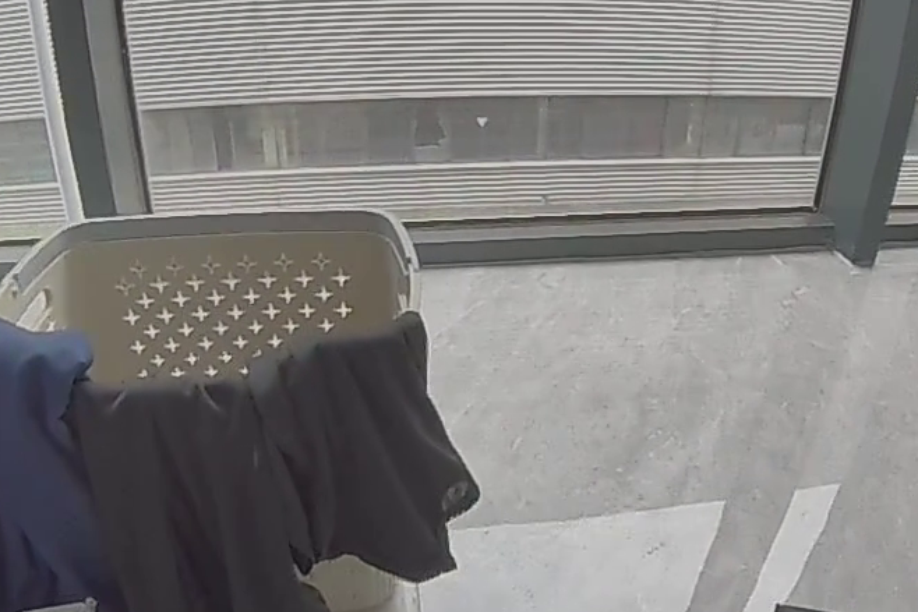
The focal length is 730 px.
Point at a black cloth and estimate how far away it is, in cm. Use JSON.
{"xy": [350, 418], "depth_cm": 53.5}
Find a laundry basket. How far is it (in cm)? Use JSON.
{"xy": [165, 292], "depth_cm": 77.8}
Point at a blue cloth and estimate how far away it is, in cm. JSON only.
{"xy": [25, 537], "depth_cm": 54.6}
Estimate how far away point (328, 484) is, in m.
0.548
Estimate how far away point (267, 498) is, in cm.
53.6
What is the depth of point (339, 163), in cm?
138.4
